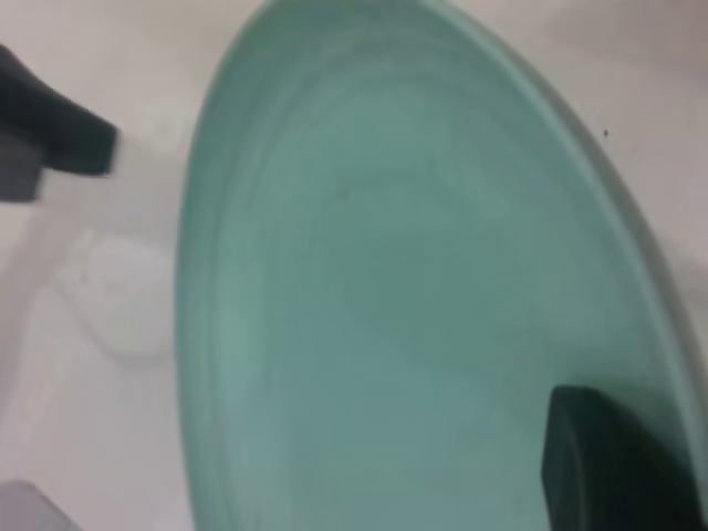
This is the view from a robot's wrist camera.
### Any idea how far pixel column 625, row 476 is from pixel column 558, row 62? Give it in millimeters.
Approximately 264mm

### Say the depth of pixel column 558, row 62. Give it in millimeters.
Approximately 318mm

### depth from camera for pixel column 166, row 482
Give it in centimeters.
Approximately 38.5cm

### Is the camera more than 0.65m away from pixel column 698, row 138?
No

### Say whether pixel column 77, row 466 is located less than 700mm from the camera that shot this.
Yes

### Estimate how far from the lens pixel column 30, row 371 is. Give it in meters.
Approximately 0.485m

